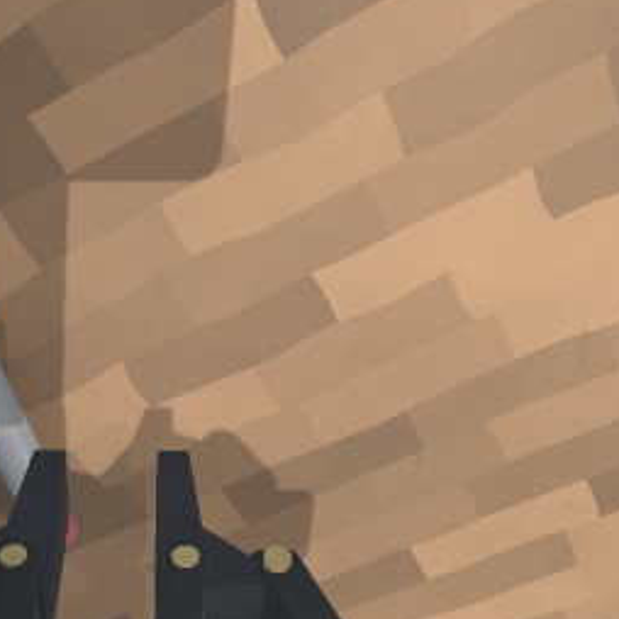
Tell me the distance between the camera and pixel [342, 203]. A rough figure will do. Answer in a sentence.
Relative to the camera, pixel [342, 203] sits at a depth of 177 millimetres.
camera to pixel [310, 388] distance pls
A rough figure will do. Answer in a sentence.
The distance from the camera to pixel [310, 388] comes out to 198 millimetres.
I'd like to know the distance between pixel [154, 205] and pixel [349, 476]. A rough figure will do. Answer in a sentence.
A string stretched from pixel [154, 205] to pixel [349, 476] would measure 83 millimetres.
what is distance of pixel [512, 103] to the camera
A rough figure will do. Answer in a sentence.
The z-distance from the camera to pixel [512, 103] is 172 millimetres.
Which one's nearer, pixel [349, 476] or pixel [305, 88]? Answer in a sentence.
Checking pixel [349, 476] against pixel [305, 88], the one with less depth is pixel [305, 88].
